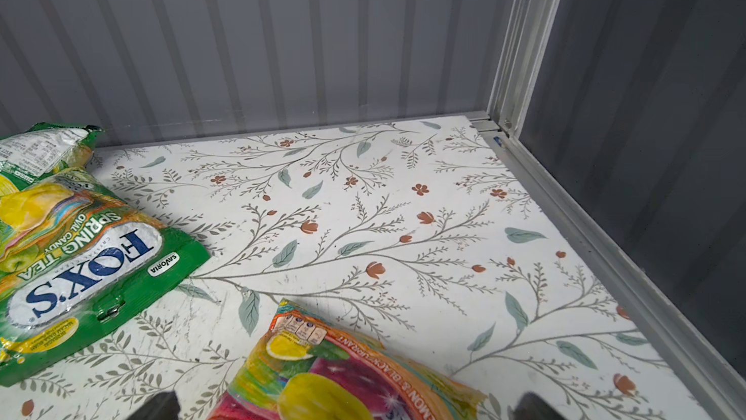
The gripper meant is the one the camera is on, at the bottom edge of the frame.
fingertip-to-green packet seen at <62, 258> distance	10 in
